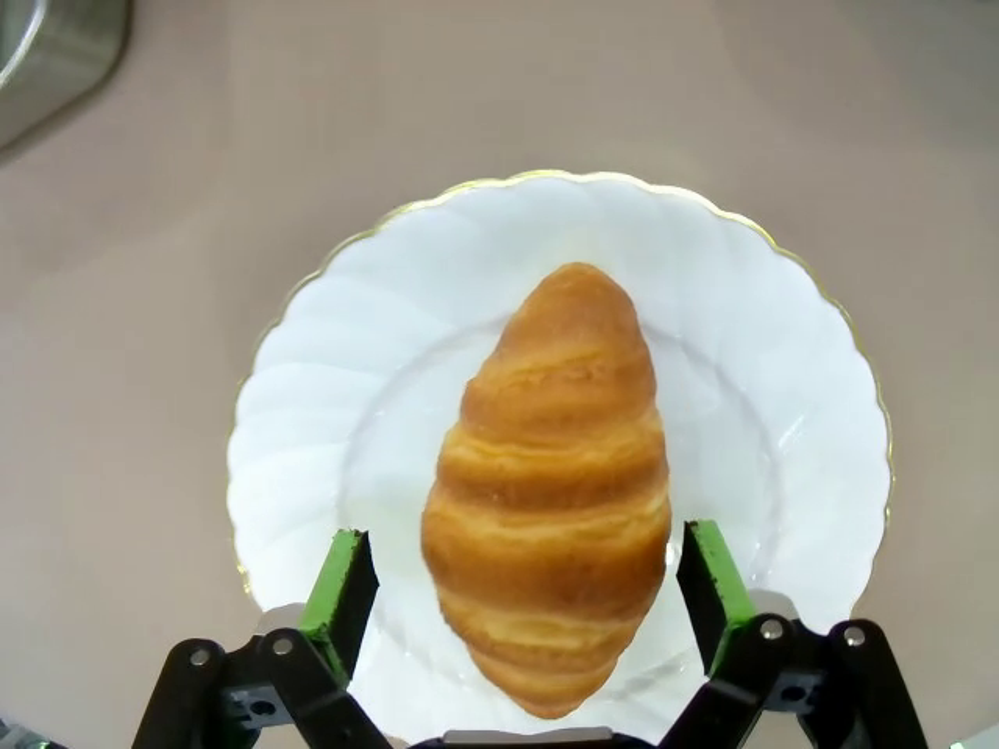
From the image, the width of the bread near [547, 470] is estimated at 6 cm.
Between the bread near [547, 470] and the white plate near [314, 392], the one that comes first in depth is the bread.
